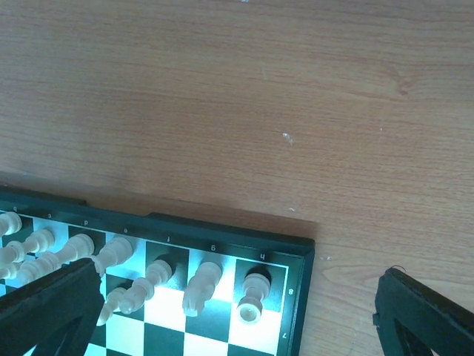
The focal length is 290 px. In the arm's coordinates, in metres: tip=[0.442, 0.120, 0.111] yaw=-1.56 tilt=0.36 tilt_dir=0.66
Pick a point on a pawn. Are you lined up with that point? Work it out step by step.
Pawn: pixel (158, 274)
Spot straight below the gripper: (274, 206)
Gap right in the picture ≈ -0.070 m
Gap up in the picture ≈ -0.042 m
Picture right, in the arm's axes = (cos(yaw), sin(yaw)) = (cos(-1.56), sin(-1.56)) = (0.011, -1.000)
Picture up, in the arm's axes = (-sin(yaw), cos(yaw)) = (1.000, 0.011)
Move = gap right · picture right + gap up · picture up = -0.070 · (0.011, -1.000) + (-0.042) · (1.000, 0.011) = (-0.043, 0.070) m
Goal = tip + move = (0.442, 0.120) + (-0.043, 0.070) = (0.399, 0.190) m
Length of the move = √((-0.043)² + 0.070²) = 0.082 m
Lined up (within 0.02 m)? 0.082 ≥ 0.02, so no
